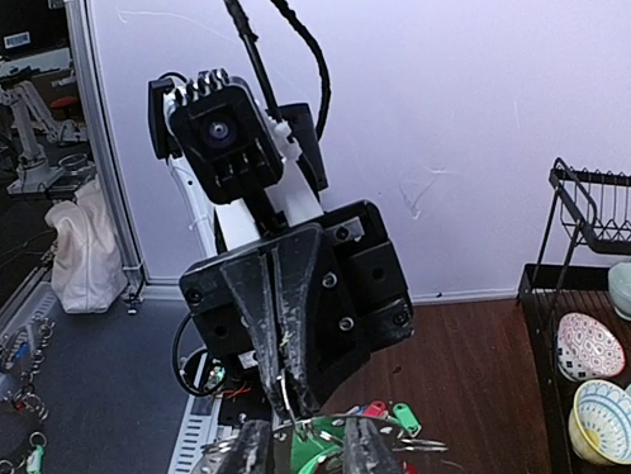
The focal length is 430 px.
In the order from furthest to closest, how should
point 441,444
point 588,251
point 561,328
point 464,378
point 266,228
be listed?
point 588,251, point 464,378, point 561,328, point 441,444, point 266,228

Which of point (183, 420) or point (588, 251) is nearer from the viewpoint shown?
point (183, 420)

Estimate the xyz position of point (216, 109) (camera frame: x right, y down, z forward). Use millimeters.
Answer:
(-38, -49, 157)

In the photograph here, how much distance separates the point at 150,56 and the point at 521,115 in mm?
587

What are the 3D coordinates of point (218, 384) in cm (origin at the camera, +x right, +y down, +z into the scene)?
(-13.3, 20.7, 56.7)

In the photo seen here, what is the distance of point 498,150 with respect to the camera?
646 millimetres

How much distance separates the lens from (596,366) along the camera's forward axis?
465mm

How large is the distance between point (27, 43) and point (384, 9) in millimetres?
595

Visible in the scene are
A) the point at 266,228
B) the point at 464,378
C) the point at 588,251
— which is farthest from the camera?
the point at 588,251

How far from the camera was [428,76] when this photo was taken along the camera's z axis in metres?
0.59

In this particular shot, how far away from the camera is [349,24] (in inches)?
21.90

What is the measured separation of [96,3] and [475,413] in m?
0.80

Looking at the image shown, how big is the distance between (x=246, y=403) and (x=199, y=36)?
1.699 ft

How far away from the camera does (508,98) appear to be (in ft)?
1.98

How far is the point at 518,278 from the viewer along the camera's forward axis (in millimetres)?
762

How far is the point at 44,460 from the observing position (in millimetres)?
441

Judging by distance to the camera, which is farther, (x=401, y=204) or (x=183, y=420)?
(x=401, y=204)

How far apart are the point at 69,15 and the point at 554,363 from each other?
2.759ft

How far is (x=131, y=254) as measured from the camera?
737 mm

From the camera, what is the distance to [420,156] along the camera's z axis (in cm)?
66.0

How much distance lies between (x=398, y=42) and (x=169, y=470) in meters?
0.65

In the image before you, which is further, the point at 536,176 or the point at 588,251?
the point at 588,251

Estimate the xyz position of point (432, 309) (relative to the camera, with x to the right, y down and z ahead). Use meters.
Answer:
(0.197, 0.124, 0.700)
